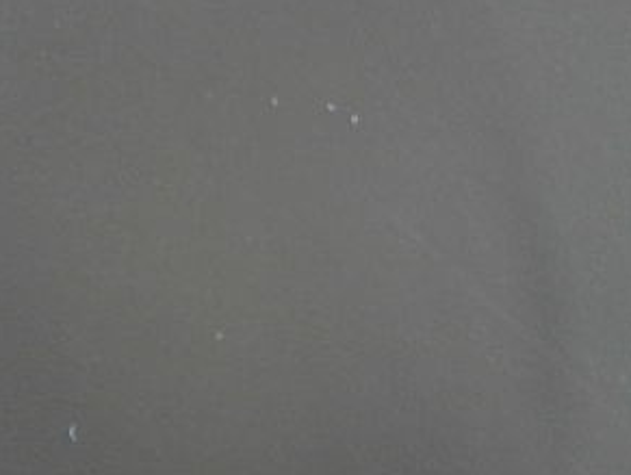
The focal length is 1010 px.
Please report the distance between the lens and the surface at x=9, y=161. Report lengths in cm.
about 16.6 cm
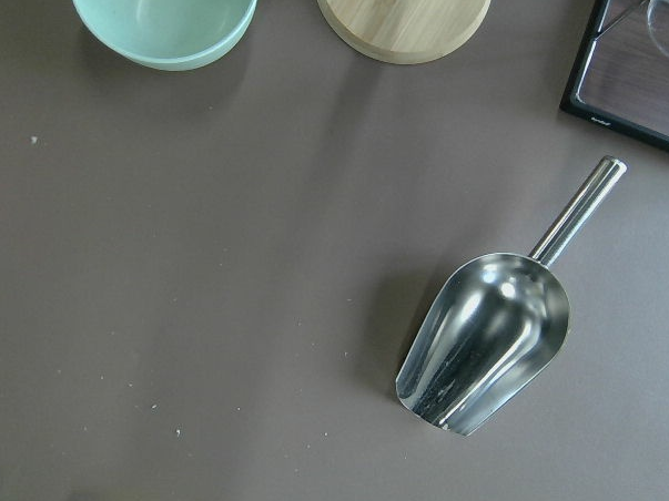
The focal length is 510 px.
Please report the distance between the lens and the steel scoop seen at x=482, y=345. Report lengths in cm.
about 38.6 cm
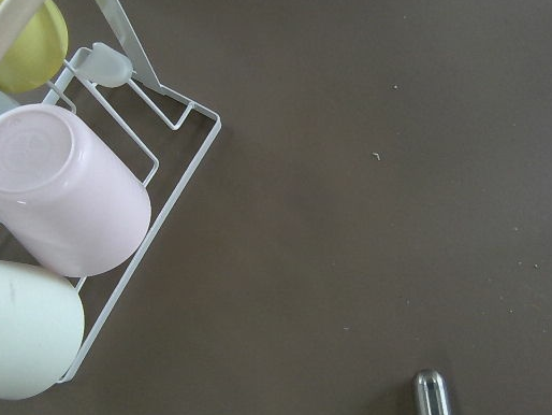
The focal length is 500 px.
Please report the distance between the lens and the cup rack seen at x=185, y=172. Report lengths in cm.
about 39.8 cm
